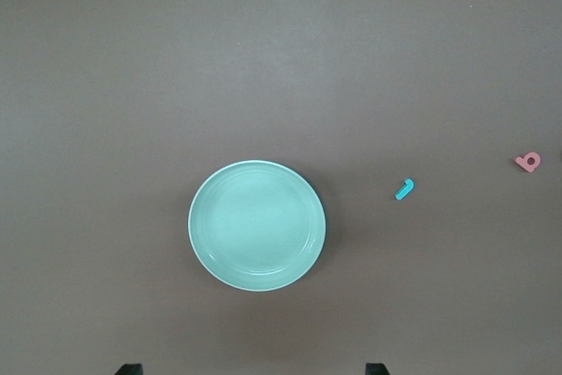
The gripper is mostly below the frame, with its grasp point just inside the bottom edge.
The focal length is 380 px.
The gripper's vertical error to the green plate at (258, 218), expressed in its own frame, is 0.04 m up.
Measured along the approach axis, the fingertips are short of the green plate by 0.40 m.
